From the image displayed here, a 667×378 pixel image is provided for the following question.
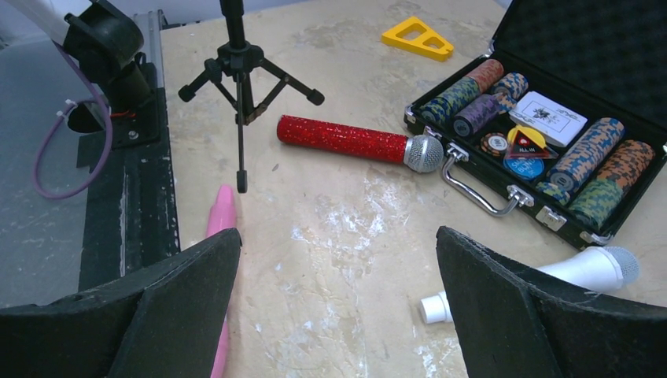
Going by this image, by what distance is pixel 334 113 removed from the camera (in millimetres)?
547

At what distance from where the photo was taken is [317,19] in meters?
0.71

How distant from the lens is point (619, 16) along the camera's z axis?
457mm

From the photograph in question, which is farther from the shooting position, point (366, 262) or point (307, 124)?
point (307, 124)

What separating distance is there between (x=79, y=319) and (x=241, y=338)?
0.33 m

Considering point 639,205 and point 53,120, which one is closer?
point 639,205

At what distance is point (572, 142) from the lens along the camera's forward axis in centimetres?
47.3

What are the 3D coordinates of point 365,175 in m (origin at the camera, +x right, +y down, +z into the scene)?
(0.035, -0.026, 0.476)

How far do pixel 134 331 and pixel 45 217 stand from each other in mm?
497

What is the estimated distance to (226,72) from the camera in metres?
0.32

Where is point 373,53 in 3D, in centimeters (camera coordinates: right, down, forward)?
(6.2, -26.0, 63.6)

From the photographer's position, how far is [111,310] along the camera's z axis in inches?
2.54

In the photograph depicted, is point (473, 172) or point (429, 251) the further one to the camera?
point (473, 172)

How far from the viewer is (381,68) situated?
0.61 meters

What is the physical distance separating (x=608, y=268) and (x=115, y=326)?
1.408 feet

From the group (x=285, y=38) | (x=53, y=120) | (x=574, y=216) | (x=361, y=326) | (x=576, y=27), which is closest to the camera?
(x=361, y=326)

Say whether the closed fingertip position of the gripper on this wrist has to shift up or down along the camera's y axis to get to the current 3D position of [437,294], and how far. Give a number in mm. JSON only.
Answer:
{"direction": "down", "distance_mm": 81}

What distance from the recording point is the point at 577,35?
1.619ft

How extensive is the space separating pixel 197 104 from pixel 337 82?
0.24 metres

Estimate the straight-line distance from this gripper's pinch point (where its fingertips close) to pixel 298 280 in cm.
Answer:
26.0

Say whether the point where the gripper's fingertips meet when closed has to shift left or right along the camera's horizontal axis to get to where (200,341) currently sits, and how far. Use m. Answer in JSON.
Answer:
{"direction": "left", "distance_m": 0.042}

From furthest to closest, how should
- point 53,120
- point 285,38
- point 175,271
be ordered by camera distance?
point 285,38 → point 53,120 → point 175,271

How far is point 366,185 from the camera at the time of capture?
466mm

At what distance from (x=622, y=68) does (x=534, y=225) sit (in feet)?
0.87

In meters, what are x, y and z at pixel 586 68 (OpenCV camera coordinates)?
(0.364, -0.184, 0.499)

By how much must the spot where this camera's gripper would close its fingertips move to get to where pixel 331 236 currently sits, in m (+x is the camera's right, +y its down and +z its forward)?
(-0.008, 0.027, 0.276)
